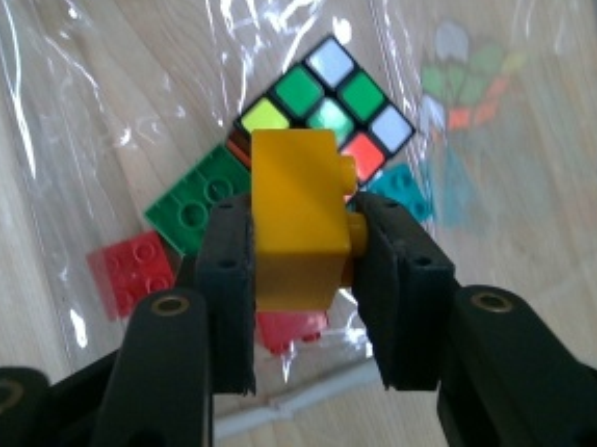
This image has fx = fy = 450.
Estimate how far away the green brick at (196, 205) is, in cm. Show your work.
Actual span ≈ 4.7 cm
Endpoints: (165, 238), (238, 164)
Span in pixels = sqrt((238 - 165)^2 + (238 - 164)^2) = 104 px
Distance from the camera = focal length * actual span / span in pixels = 450 * 4.7 / 104 = 20.3 cm
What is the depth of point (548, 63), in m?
0.280
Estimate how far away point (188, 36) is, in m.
0.228
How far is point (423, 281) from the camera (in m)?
0.071
